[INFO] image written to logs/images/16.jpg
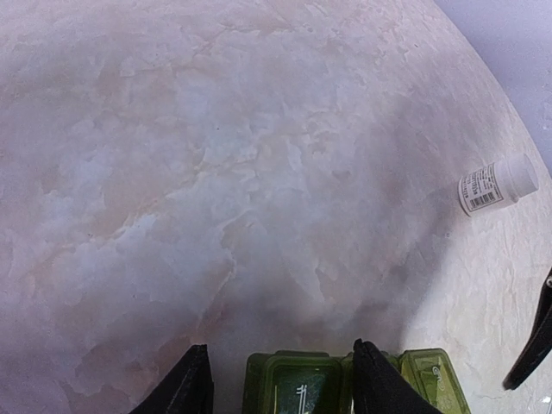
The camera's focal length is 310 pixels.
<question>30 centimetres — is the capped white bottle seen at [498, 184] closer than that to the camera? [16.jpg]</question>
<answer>Yes</answer>
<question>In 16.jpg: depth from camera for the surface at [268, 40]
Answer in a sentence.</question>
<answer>Its depth is about 16.6 centimetres.</answer>
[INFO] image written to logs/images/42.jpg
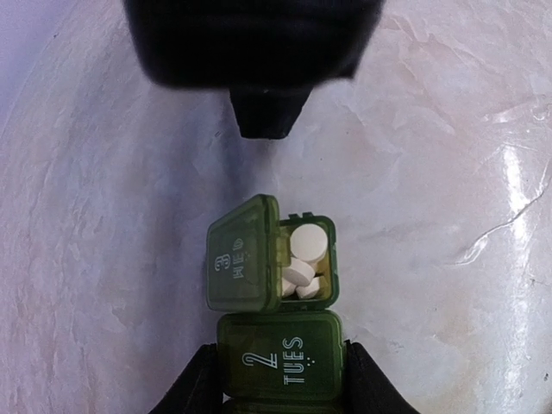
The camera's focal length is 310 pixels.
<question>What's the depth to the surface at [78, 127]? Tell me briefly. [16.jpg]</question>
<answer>Roughly 10.3 centimetres from the viewpoint.</answer>
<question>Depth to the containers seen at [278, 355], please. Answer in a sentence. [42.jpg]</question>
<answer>That's 8.3 centimetres.</answer>
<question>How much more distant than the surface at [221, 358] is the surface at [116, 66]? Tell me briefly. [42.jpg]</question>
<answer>12.3 centimetres behind.</answer>
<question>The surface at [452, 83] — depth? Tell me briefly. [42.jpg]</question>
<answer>Roughly 11.6 centimetres.</answer>
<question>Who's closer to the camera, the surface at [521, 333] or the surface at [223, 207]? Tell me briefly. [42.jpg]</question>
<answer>Should be the surface at [521, 333].</answer>
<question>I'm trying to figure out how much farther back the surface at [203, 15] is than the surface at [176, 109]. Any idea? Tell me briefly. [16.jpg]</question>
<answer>Just about 2.7 centimetres.</answer>
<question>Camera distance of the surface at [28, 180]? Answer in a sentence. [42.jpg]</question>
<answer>It's 21.6 centimetres away.</answer>
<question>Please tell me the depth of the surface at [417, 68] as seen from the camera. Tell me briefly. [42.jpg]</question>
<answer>Looks like 12.4 centimetres.</answer>
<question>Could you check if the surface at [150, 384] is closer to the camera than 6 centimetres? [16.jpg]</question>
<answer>No</answer>
